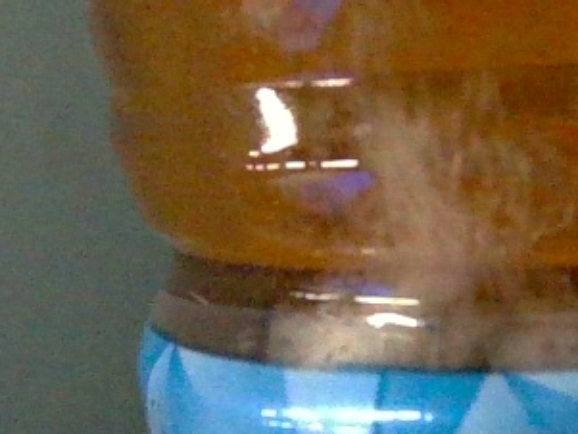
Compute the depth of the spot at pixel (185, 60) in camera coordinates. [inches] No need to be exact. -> 4
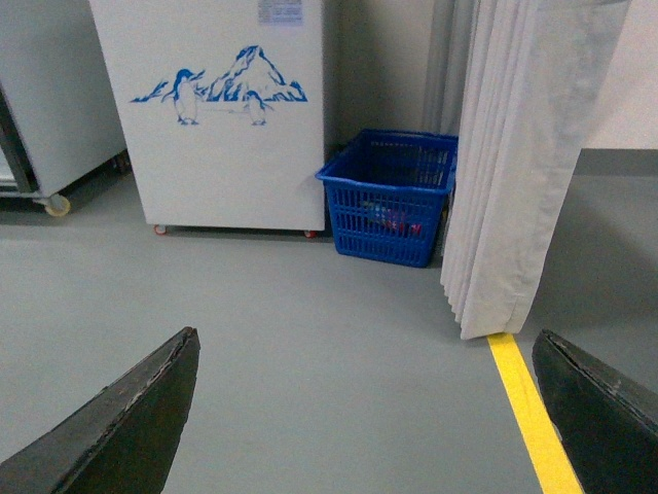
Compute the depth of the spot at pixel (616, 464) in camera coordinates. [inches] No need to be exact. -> 3
